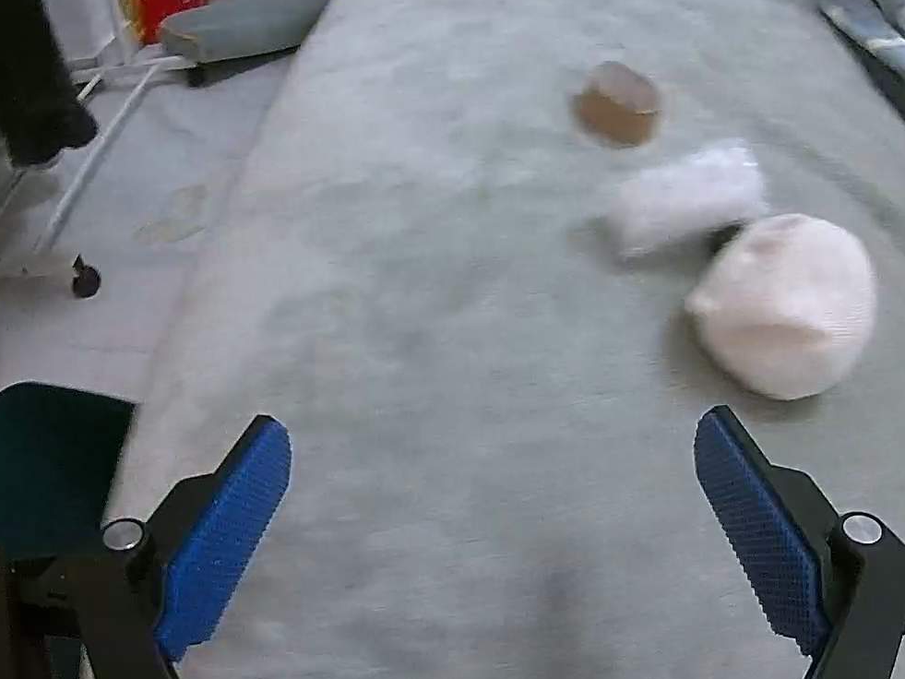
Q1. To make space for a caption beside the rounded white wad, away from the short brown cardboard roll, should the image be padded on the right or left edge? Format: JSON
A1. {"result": "right"}

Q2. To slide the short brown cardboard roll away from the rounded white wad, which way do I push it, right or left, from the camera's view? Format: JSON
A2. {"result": "left"}

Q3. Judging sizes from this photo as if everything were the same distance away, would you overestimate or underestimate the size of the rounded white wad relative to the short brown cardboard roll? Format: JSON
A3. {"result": "overestimate"}

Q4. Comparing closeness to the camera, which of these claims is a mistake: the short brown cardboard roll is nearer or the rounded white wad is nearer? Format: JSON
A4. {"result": "the short brown cardboard roll is nearer"}

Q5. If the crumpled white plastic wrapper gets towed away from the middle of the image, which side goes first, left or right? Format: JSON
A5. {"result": "right"}

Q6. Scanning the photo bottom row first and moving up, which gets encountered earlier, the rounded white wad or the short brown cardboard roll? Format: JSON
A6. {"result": "the rounded white wad"}

